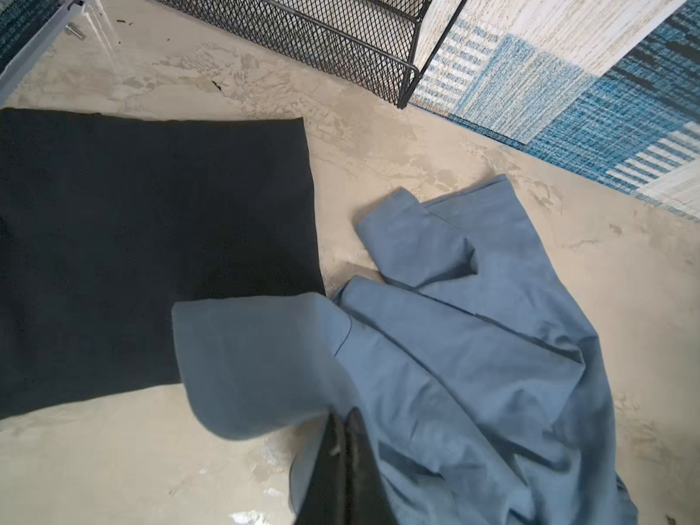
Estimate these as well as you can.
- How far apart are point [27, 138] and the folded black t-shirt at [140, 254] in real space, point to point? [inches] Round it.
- 5 inches
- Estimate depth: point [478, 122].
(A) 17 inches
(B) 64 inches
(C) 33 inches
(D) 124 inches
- (A)
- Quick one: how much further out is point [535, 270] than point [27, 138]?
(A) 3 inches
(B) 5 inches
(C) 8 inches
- (B)
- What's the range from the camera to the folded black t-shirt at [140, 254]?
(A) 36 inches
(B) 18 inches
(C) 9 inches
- (C)
